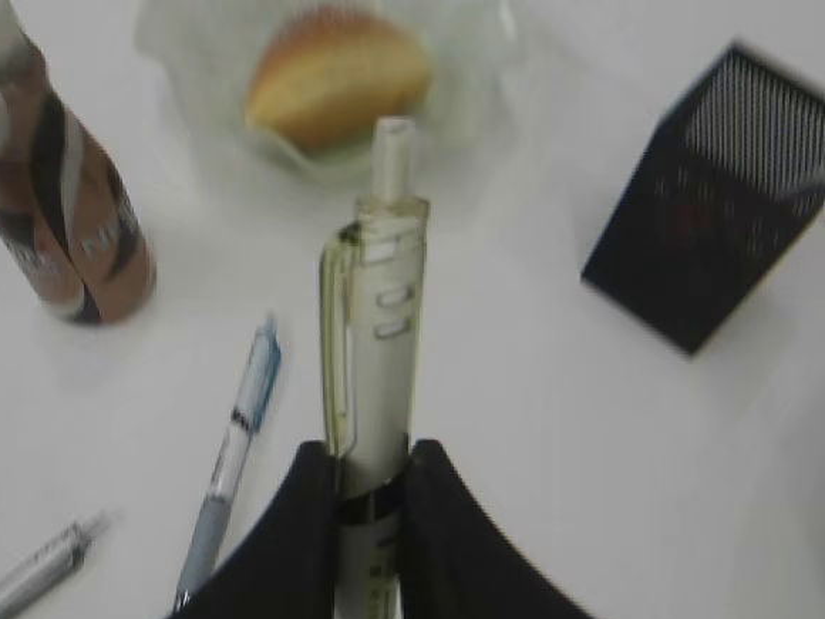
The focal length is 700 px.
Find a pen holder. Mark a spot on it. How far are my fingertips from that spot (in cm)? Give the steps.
Where the fingertips would meet: pixel (366, 461), depth ≈ 12.1 cm
Pen holder: pixel (726, 191), depth ≈ 29.4 cm
Forward = object depth - fingertip depth = 29.4 - 12.1 = 17.3 cm
Right of the fingertips ≈ 14.9 cm
Down from the fingertips ≈ -7.7 cm
Straight-line distance = √(forward² + right² + down²) = √(17.3² + 14.9² + (-7.7)²) = 24.1 cm
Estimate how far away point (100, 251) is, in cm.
31.6
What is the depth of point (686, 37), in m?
0.496
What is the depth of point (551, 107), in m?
0.459
